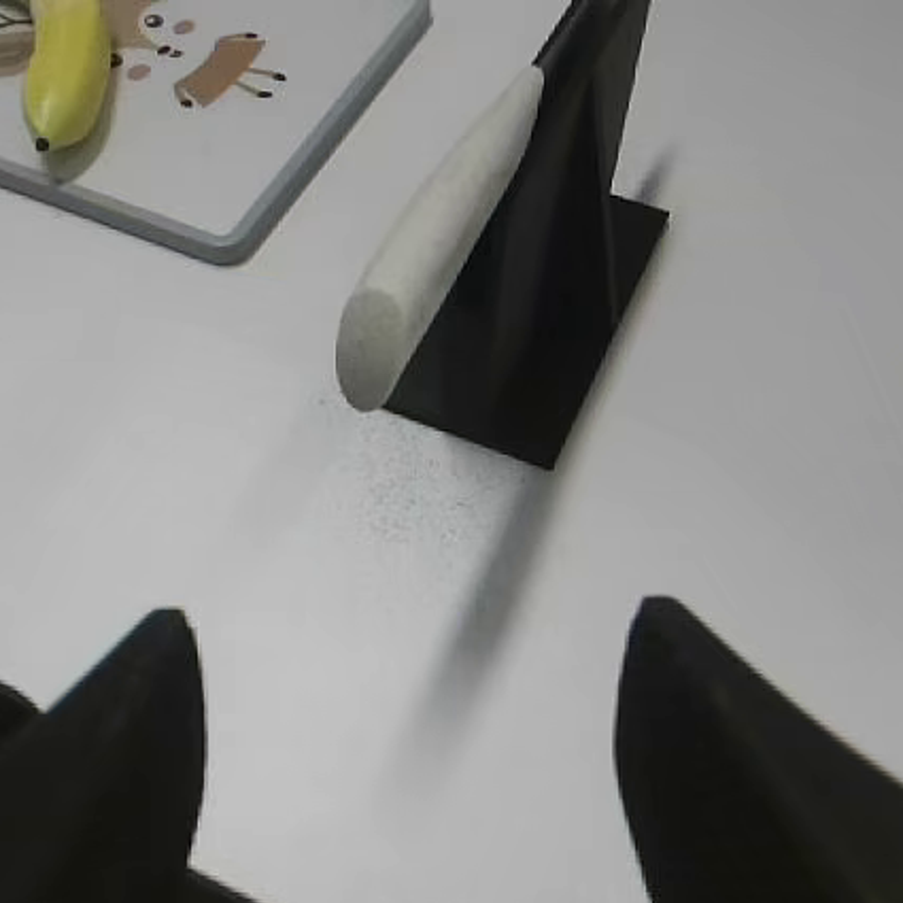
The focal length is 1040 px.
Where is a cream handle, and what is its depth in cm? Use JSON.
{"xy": [440, 224], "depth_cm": 27.6}
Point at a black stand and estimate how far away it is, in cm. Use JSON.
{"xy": [561, 300], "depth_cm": 42.8}
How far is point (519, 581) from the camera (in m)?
0.381
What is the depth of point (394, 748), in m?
0.347
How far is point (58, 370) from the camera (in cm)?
43.5
